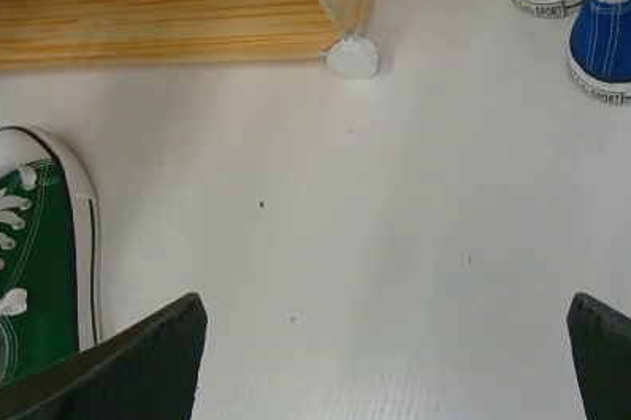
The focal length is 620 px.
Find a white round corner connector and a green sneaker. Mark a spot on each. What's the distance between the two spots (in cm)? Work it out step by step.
White round corner connector: pixel (354, 59), depth ≈ 43.5 cm
Green sneaker: pixel (22, 284), depth ≈ 40.8 cm
Gap in the image plane ≈ 26.8 cm
Depth gap = 43.5 − 40.8 = 2.7 cm
Total distance = √(gap in the image plane² + depth gap²) = √(26.8² + 2.7²) = 26.9 cm
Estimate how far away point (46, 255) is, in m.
0.43
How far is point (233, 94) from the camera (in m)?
0.48
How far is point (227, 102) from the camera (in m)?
0.48
